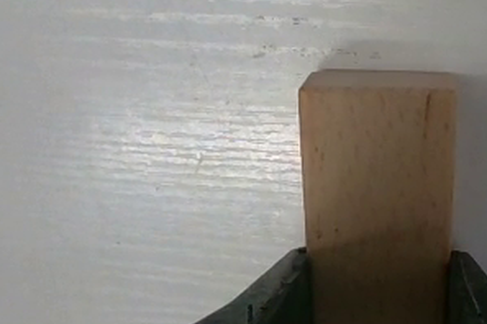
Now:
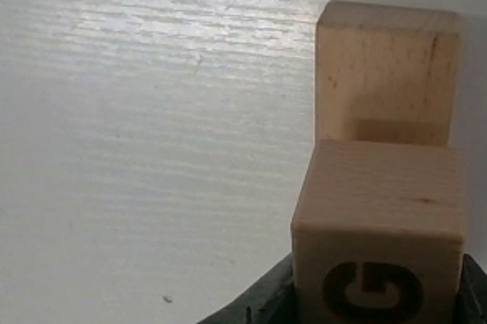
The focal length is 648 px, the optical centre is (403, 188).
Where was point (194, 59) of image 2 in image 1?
[194, 158]
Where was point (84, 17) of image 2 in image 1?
[85, 119]
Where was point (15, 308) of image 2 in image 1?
out of view
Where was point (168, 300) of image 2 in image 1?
out of view
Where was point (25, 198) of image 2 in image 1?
[25, 313]
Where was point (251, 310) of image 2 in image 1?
on the gripper
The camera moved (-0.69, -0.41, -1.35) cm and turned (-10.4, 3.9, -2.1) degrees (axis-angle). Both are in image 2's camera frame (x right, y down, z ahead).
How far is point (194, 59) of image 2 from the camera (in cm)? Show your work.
Match in image 1: (194, 158)
Lens distortion: small
Corrected for the turn = (194, 158) rotated by (10.4, -3.9, 2.1) degrees = (141, 26)
Disparity in x = 141 - 194 = -53 px
Pixels from centre = 141 - 403 = -262 px
Depth = (focal length * move right - pixels from centre * move ahead) / disparity = (648 * (-0.69) - (-262) * (-1.35)) / (-53) = (-447.12 - 353.7) / (-53) = -800.82 / (-53) = 15.1 cm
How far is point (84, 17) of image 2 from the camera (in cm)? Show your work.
Match in image 1: (85, 119)
Lens distortion: small
Corrected for the turn = (85, 119) rotated by (10.4, -3.9, 2.1) degrees = (19, -22)
Disparity in x = 19 - 84 = -65 px
Pixels from centre = 19 - 403 = -384 px
Depth = (focal length * move right - pixels from centre * move ahead) / disparity = (648 * (-0.69) - (-384) * (-1.35)) / (-65) = (-447.12 - 518.4) / (-65) = -965.52 / (-65) = 14.9 cm
